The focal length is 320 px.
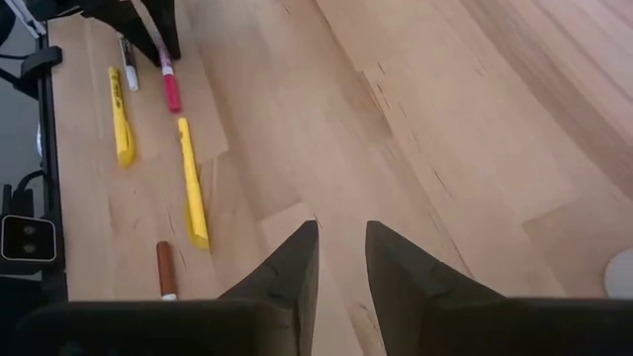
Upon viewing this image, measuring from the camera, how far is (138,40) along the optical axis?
33.7 centimetres

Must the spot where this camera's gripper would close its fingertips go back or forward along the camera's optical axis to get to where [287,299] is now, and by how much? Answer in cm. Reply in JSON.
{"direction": "back", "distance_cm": 5.2}

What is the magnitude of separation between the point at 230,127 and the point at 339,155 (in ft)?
0.370

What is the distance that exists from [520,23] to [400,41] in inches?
3.95

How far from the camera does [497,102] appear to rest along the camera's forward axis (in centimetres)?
25.5

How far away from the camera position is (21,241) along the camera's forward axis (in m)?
0.280

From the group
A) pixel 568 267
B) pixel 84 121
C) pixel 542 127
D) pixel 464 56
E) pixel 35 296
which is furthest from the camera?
pixel 84 121

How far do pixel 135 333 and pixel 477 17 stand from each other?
1.113 feet

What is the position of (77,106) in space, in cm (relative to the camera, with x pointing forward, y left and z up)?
(37.5, 27.9, 8.7)

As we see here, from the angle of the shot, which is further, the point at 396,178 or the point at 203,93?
the point at 203,93

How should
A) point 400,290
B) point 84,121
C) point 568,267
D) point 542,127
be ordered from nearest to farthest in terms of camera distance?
point 400,290, point 568,267, point 542,127, point 84,121

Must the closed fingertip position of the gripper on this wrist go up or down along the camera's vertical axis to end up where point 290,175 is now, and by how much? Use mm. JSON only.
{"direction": "up", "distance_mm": 22}

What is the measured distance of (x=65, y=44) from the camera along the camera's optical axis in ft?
1.374

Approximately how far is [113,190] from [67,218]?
0.187ft

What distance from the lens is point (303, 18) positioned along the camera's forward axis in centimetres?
33.2

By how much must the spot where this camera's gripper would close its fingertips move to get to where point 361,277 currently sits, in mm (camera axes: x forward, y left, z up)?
(130, -25, -54)

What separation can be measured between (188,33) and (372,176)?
276 mm

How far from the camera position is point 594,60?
0.247 meters

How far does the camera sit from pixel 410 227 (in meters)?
0.241

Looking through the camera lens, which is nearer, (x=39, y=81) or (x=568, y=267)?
(x=568, y=267)

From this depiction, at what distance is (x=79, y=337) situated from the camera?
3.5cm

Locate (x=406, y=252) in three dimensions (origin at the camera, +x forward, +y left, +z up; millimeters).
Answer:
(81, -23, -18)

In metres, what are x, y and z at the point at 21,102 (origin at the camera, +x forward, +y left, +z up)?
(0.400, 0.368, 0.098)

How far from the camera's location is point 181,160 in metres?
0.312

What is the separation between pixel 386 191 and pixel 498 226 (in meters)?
0.083

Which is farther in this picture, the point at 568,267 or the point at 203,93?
the point at 203,93

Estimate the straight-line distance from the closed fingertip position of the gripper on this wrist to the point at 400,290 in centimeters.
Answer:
3.5
